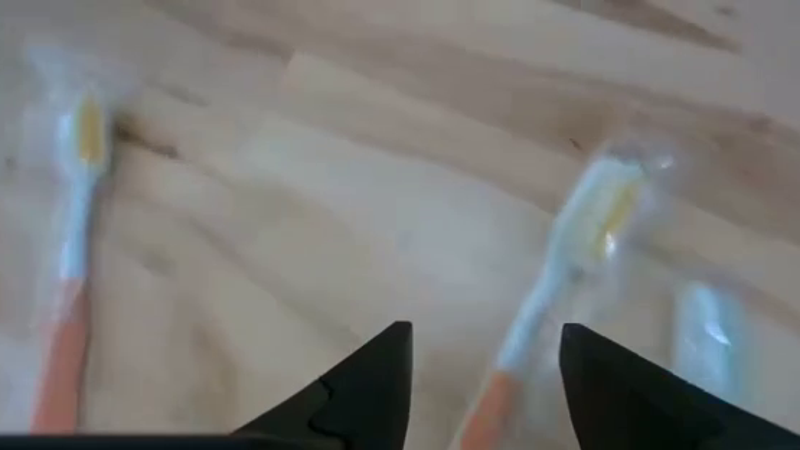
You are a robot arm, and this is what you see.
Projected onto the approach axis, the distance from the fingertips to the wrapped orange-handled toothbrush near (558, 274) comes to 3 cm.
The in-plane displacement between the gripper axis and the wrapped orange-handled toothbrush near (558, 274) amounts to 2 cm to the right and 1 cm up.
